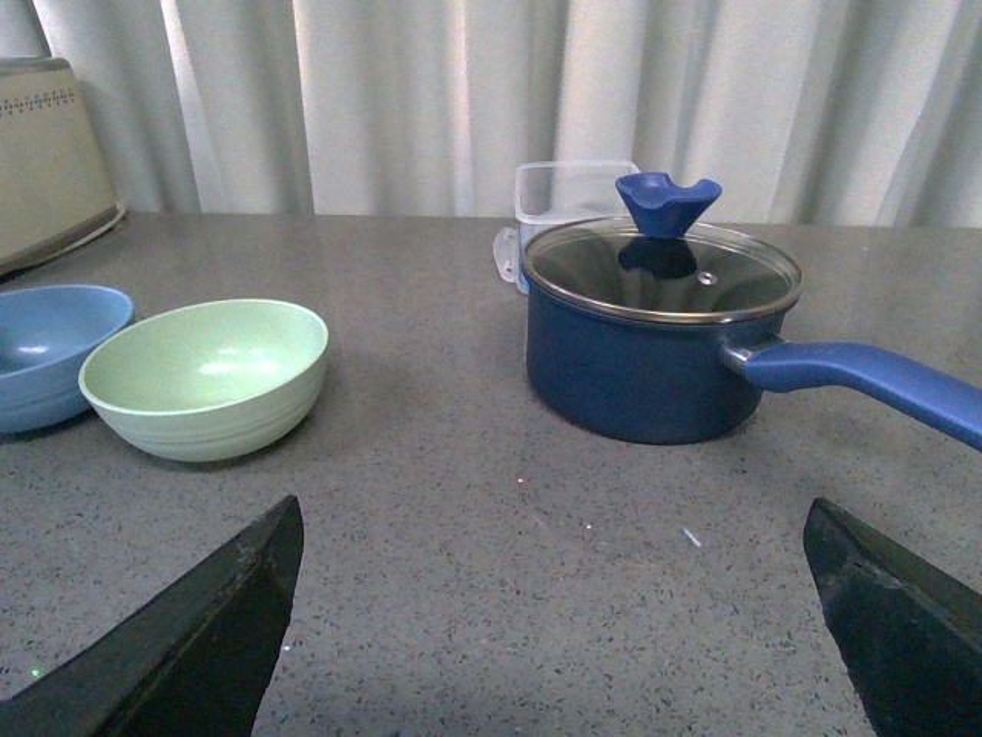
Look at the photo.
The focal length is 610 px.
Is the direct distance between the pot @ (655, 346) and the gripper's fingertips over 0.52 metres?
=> No.
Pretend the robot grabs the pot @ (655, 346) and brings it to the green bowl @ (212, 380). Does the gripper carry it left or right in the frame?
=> Left.
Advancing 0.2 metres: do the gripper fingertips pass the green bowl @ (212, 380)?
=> No.
